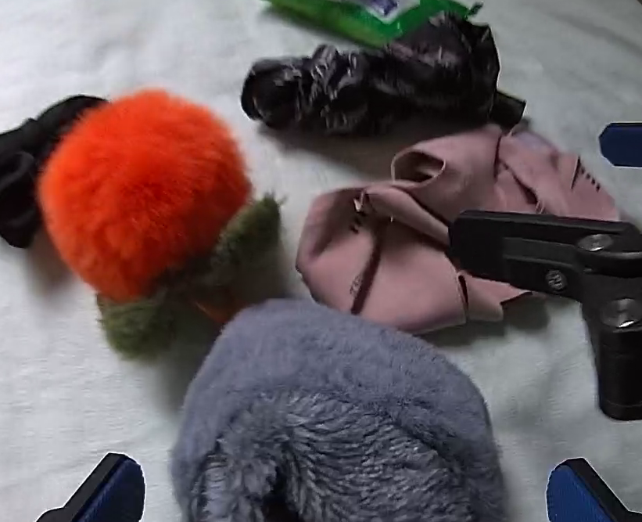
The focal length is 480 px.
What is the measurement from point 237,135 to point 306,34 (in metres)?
0.081

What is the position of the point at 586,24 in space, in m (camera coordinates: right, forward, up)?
(0.176, 0.263, 0.169)

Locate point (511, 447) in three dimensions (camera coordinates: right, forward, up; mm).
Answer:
(59, 131, -56)

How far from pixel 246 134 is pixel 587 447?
0.173 m

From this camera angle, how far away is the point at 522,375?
143 millimetres

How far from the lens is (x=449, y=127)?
0.188 meters

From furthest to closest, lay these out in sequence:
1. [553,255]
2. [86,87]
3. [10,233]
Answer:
[86,87], [10,233], [553,255]

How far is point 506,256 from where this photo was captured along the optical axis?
0.094 metres

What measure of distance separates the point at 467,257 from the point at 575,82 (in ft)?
0.607

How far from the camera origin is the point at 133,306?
12.5 centimetres

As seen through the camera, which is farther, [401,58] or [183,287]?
[401,58]

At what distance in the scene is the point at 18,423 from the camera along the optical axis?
13.1 centimetres

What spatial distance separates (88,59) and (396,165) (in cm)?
18.5

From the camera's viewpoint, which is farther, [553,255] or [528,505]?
[528,505]

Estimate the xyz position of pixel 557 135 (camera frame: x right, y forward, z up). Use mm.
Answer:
(109, 201, 63)

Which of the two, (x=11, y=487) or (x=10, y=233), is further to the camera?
(x=10, y=233)

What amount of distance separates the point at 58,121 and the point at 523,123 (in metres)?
0.205

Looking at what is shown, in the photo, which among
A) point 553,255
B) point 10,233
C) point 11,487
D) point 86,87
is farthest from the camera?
point 86,87

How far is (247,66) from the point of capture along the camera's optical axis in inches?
8.56

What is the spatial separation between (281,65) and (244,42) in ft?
0.219

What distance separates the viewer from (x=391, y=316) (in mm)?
142

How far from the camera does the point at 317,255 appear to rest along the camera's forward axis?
0.150 meters

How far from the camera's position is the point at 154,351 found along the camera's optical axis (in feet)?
0.465
